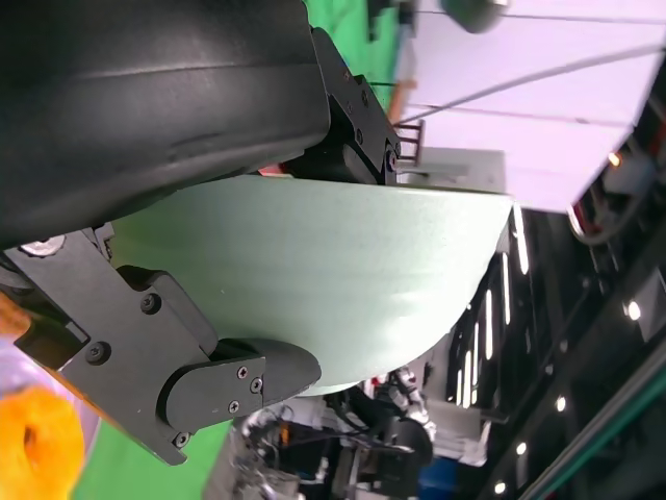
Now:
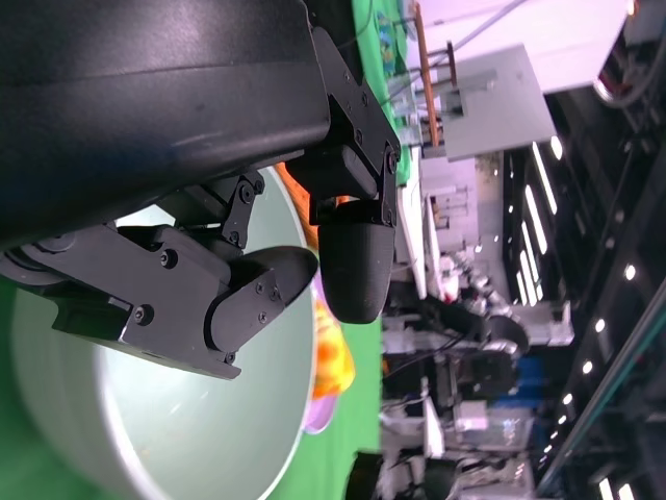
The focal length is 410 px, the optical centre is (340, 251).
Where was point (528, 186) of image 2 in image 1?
[489, 291]
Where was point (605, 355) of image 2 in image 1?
[519, 481]
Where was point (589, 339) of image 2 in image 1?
[508, 459]
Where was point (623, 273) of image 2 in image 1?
[555, 403]
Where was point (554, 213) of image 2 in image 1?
[506, 322]
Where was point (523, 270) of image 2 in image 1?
[465, 370]
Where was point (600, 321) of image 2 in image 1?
[523, 444]
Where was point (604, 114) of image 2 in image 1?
[572, 245]
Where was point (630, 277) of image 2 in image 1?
[559, 409]
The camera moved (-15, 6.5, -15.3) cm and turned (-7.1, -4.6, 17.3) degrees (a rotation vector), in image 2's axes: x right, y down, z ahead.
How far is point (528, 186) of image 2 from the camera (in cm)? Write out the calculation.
In image 1: (489, 291)
Lens distortion: small
Corrected for the turn = (489, 291) rotated by (7.1, 4.6, -17.3) degrees = (525, 188)
Shift in x = 525 − 528 = -3 px, too small to triangulate
Depth ≈ 545.7 cm
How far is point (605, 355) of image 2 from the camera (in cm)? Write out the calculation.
In image 1: (519, 481)
Lens distortion: small
Corrected for the turn = (519, 481) rotated by (7.1, 4.6, -17.3) degrees = (602, 361)
Shift in y = 361 − 355 = 6 px, too small to triangulate
Depth ≈ 524.4 cm
